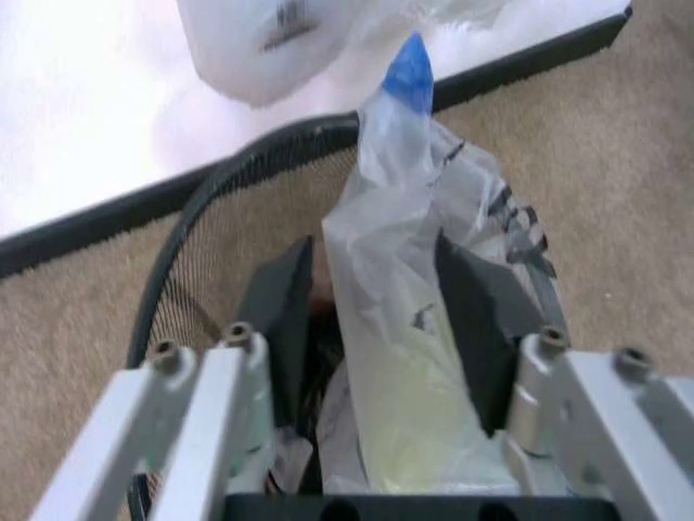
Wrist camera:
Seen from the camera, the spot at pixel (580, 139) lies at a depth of 0.583 m.
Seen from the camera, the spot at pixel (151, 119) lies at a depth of 0.314 m.
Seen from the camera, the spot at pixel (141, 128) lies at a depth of 0.316 m.
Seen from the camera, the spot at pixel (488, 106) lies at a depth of 0.581 m.
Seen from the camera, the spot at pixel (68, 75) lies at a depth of 0.254 m.
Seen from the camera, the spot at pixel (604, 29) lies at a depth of 0.589 m.
